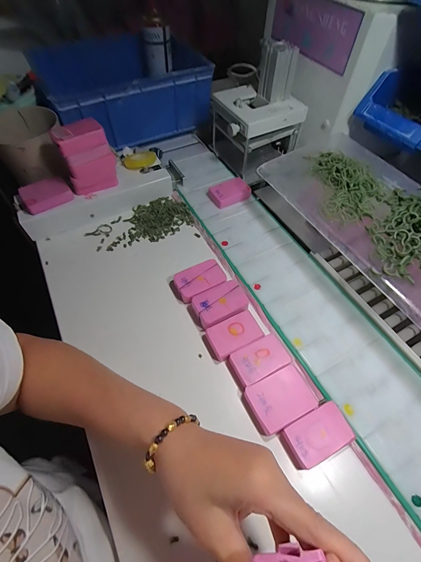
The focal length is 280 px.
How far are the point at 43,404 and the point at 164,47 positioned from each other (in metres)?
0.78

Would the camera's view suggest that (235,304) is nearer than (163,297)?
Yes

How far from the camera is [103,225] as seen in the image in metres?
0.50

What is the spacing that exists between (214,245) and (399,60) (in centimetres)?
40.4

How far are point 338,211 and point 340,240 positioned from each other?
0.04 metres

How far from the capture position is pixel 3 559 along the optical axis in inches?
6.66

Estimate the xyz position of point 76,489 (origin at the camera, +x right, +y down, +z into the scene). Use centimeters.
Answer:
(-15.3, 23.8, 32.5)

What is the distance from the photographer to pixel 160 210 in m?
0.51

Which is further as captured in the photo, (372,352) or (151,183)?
(151,183)

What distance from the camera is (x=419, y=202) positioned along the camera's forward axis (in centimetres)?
34.7

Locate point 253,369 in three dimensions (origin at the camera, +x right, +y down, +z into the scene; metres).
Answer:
(0.052, 0.107, 0.345)

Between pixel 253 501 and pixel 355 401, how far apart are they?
8.25 inches

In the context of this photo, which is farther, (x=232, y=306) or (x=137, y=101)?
(x=137, y=101)

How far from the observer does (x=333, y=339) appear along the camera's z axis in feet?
1.24

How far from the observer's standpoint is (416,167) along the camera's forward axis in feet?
1.98

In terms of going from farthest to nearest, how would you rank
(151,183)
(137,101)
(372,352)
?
(137,101) → (151,183) → (372,352)

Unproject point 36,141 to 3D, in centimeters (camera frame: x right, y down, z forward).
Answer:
(-27.2, -21.7, 44.5)

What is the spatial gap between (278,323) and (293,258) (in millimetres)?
119

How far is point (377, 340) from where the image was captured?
377 mm

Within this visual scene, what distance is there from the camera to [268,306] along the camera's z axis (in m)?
0.41

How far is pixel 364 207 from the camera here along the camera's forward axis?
37.3 cm

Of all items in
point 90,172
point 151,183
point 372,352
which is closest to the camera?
point 372,352

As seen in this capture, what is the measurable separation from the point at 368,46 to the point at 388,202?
244 mm
